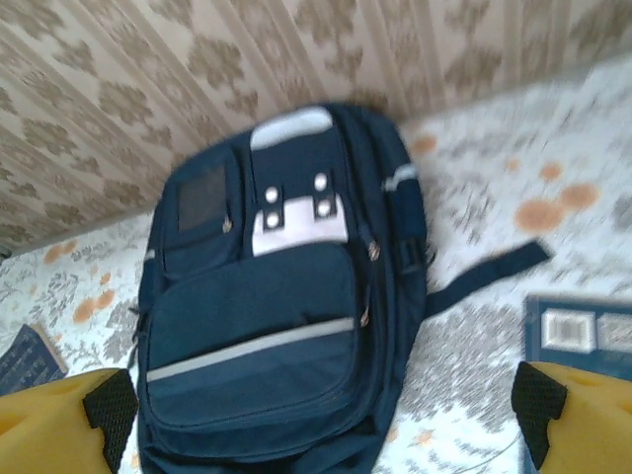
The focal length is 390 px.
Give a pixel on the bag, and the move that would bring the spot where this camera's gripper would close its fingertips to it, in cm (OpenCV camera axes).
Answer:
(267, 326), offset (-5.1, 5.0, 27.8)

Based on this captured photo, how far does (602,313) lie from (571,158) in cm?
16.8

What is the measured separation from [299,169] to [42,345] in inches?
18.11

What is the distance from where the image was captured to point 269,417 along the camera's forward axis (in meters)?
0.322

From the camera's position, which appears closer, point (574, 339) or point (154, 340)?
point (574, 339)

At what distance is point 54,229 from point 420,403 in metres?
0.729

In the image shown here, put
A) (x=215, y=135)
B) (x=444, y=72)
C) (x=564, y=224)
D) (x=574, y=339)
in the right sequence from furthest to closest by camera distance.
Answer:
(x=215, y=135) > (x=444, y=72) > (x=564, y=224) > (x=574, y=339)

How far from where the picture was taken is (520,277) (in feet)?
1.167

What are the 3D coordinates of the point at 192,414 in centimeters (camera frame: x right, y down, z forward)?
(-11.6, 16.2, 34.9)

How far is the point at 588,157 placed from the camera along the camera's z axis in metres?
0.387

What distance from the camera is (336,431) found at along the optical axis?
0.300 meters

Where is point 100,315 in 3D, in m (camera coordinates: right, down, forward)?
(-0.317, 0.114, 0.554)

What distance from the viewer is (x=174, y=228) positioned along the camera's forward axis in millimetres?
498

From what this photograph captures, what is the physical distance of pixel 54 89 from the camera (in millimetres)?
475

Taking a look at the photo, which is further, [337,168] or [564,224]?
[337,168]

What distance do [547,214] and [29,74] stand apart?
1.979ft

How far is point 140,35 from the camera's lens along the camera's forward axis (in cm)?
42.2

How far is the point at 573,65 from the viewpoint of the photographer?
1.484 feet
